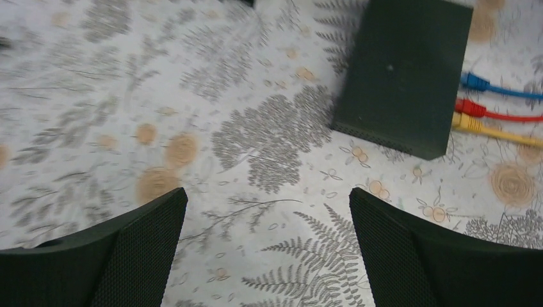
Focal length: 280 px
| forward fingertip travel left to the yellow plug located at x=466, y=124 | 4.0 in |
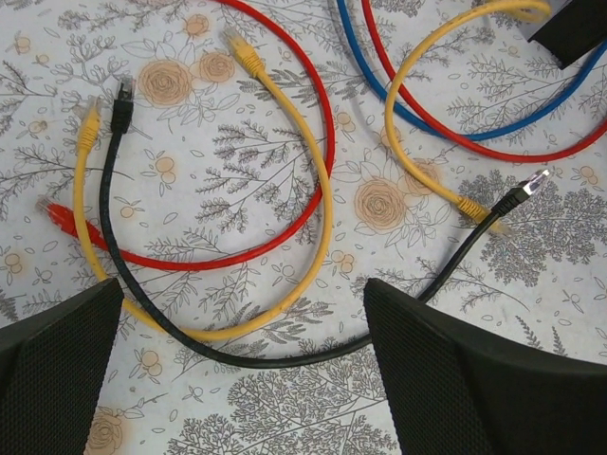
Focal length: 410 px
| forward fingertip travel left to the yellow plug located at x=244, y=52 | 8.6 in |
